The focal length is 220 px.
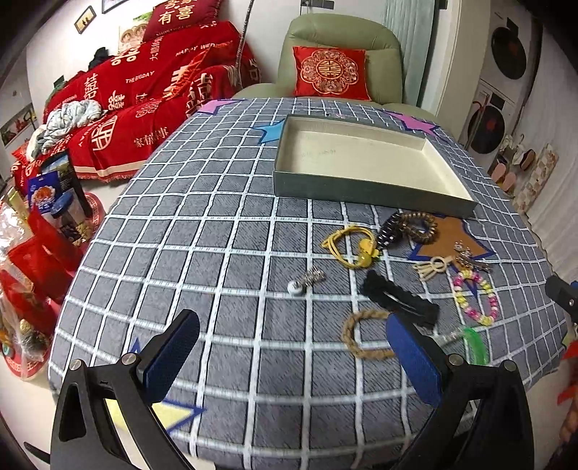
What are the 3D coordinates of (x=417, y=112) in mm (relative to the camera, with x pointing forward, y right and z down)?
(793, 601, -644)

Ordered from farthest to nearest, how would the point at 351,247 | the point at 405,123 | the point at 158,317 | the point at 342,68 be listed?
the point at 342,68 > the point at 405,123 > the point at 351,247 > the point at 158,317

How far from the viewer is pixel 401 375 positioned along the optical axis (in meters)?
0.141

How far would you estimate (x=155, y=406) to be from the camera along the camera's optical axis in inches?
4.54

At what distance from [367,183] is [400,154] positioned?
0.637 feet

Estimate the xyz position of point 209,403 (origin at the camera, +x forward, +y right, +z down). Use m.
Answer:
(0.125, -0.060, 0.113)

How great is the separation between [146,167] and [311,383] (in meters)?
0.387

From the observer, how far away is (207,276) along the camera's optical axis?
193 mm

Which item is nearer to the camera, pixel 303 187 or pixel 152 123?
pixel 303 187

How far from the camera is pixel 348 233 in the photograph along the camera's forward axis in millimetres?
229

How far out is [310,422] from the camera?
0.399 feet

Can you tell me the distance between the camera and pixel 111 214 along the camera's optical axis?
0.235 m

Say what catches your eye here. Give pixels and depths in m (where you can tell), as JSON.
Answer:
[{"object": "green hoop", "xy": [477, 342]}, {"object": "red cushion", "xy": [330, 73], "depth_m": 0.893}, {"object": "cream tassel charm", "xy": [436, 265], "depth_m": 0.204}, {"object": "black hair clip", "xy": [399, 298], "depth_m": 0.180}, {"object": "checked tablecloth", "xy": [216, 253], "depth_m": 0.207}, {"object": "braided rope bracelet", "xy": [356, 333]}]

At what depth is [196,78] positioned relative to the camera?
748mm

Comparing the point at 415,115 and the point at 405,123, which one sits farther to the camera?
the point at 415,115

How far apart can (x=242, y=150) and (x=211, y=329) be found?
0.282m

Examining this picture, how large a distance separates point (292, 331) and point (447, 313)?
0.152m

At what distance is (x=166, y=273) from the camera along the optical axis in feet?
0.626
